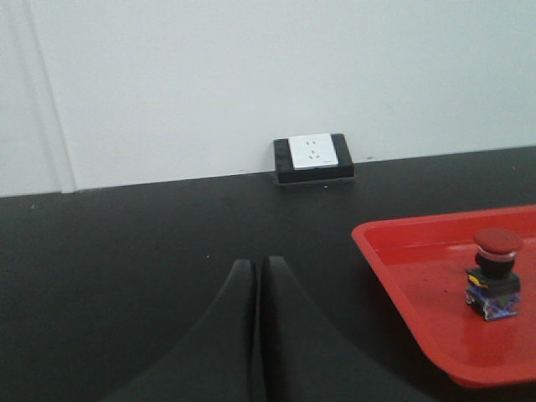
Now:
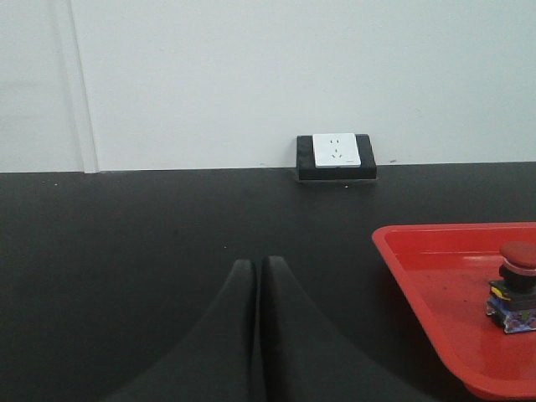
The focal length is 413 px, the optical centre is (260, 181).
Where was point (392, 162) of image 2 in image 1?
[368, 158]
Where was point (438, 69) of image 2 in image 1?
[406, 65]
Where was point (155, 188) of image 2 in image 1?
[134, 203]
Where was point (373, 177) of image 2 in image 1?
[351, 175]
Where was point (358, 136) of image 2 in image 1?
[333, 135]
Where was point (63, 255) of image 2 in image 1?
[42, 279]
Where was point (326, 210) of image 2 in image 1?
[306, 212]
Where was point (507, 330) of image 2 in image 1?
[487, 317]
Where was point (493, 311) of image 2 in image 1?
[473, 299]
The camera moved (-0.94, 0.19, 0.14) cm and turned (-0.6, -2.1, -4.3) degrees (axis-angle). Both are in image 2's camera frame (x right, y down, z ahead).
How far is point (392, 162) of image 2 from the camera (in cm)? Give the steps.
In image 1: (368, 158)
Lens distortion: small
Corrected for the turn = (368, 158) rotated by (0.6, 2.1, 4.3) degrees = (386, 162)
Parallax in x = 386 - 392 = -6 px, too small to triangulate
Estimated depth: about 87.3 cm
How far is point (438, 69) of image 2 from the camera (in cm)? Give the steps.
In image 1: (406, 65)
Lens distortion: small
Corrected for the turn = (406, 65) rotated by (0.6, 2.1, 4.3) degrees = (432, 71)
Parallax in x = 432 - 438 = -6 px, too small to triangulate
Estimated depth: about 80.8 cm
